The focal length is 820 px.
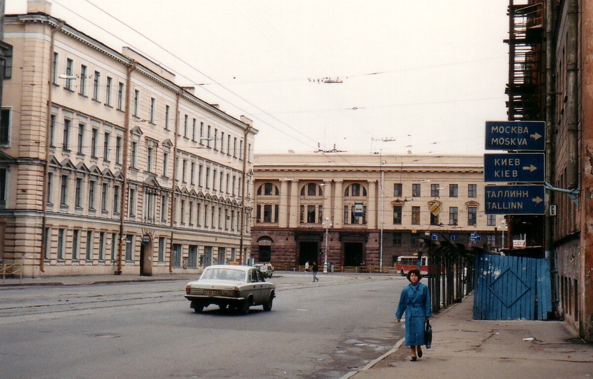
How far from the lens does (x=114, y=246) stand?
54.8 metres

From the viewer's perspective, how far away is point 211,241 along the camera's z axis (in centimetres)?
7406

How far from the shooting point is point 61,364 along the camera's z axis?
37.9 feet

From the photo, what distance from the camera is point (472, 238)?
240ft

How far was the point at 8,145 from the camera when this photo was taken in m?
45.4

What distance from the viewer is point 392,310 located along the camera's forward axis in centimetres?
2936

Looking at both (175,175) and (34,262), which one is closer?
(34,262)

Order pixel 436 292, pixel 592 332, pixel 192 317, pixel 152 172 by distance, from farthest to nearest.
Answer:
pixel 152 172, pixel 436 292, pixel 192 317, pixel 592 332

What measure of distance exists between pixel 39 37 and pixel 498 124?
33.9 meters

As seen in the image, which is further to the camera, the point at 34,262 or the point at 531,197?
the point at 34,262

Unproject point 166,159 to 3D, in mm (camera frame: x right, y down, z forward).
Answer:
(-10083, -2315, 63406)

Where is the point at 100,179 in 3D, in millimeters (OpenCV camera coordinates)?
(-12623, -653, 52750)

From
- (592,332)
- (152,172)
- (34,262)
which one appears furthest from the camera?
(152,172)

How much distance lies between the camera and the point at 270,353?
14.3 meters

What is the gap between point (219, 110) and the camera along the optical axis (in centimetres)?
7438

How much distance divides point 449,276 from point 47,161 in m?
24.5

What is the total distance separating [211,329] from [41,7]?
33273 mm

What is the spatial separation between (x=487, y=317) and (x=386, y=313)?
4.52m

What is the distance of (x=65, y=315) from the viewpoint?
781 inches

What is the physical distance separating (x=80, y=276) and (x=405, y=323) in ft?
124

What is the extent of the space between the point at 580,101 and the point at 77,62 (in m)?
37.9

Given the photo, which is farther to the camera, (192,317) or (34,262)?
(34,262)

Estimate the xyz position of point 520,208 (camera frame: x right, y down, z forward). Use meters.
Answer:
(4.96, 0.43, 18.11)
